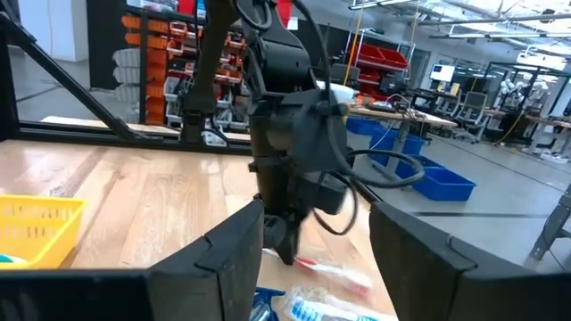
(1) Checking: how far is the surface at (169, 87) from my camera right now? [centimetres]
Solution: Approximately 228.0 centimetres.
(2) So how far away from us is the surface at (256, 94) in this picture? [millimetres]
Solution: I'd estimate 303 millimetres.
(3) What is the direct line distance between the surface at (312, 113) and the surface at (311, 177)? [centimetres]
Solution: 9.3 centimetres or so.
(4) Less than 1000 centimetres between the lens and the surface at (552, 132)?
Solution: Yes
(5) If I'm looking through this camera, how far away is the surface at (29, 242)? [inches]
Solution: Maybe 12.8 inches.
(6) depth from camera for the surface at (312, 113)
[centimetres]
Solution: Maybe 26.7 centimetres.
